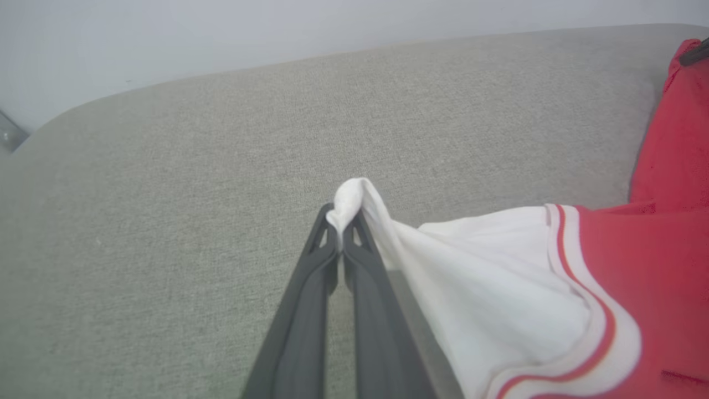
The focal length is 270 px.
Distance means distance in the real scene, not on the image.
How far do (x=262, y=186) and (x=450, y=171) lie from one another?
0.142m

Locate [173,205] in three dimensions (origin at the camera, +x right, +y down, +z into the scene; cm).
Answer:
(-13.5, 1.1, 19.9)

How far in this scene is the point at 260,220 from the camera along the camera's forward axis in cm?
18.6

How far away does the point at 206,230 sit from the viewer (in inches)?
7.21

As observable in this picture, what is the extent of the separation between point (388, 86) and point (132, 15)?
0.480 m

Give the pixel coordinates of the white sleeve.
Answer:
(482, 288)

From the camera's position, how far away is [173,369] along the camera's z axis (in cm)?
13.4

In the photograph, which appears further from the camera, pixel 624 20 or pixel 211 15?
pixel 624 20

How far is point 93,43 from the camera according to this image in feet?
1.495

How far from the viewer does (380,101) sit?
0.877ft

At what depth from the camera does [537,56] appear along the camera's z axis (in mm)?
312

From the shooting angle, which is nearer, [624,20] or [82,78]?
[82,78]

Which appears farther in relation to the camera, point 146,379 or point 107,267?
point 107,267

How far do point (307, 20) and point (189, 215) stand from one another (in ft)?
1.472

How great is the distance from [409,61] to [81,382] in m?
0.383

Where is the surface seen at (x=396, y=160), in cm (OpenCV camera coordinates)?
(3.4, -2.4, 21.2)

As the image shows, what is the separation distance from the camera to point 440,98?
0.263 metres

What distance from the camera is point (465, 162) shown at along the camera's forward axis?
207mm
